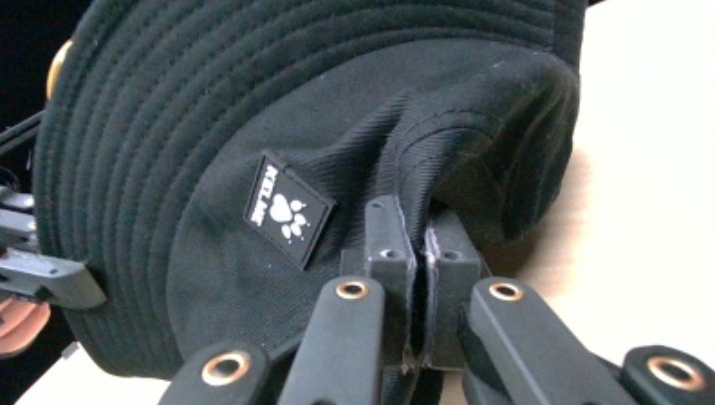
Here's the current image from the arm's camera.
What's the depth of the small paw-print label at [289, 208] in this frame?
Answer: about 12.5 cm
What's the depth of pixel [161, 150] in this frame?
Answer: about 14.4 cm
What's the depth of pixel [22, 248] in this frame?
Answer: about 20.4 cm
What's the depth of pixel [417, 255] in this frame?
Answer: about 8.8 cm
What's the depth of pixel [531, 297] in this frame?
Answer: about 6.8 cm
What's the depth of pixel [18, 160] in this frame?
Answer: about 98.9 cm
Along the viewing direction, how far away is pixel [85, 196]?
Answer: about 16.7 cm
